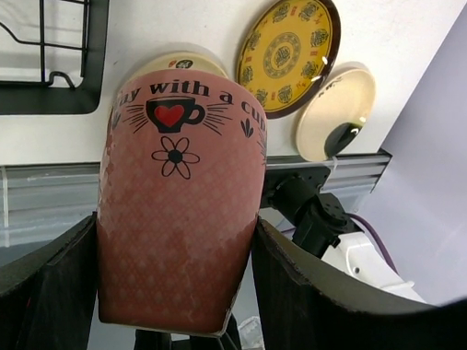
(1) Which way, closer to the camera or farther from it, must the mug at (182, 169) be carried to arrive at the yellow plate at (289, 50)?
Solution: Farther
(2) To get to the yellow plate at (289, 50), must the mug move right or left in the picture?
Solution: Right
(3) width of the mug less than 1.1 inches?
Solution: No
